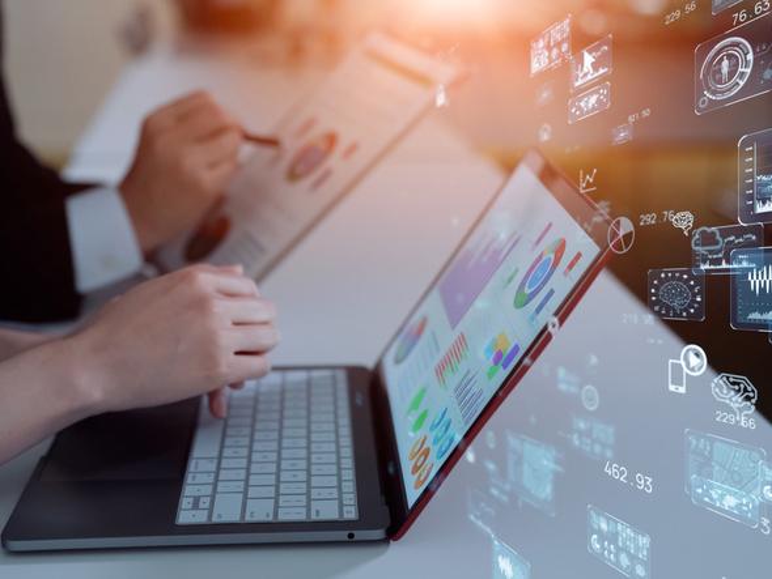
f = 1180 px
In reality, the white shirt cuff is 6.2 cm wide.
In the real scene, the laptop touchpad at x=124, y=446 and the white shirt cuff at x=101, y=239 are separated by 39.9 cm, point to point.
